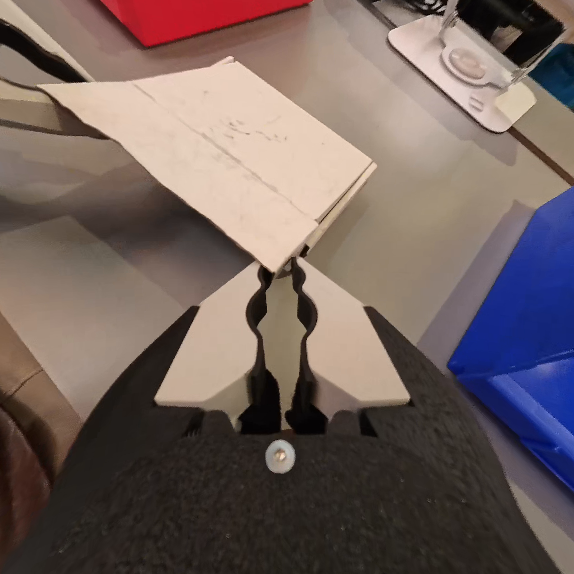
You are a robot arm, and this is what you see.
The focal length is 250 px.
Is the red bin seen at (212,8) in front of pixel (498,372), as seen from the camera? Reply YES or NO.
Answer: NO
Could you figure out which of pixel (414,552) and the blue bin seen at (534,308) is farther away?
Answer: the blue bin seen at (534,308)
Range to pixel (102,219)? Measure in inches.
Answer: 7.7 inches
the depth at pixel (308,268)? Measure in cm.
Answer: 11.9 centimeters
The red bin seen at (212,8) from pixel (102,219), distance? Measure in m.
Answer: 0.274 meters
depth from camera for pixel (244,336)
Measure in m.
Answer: 0.082 meters
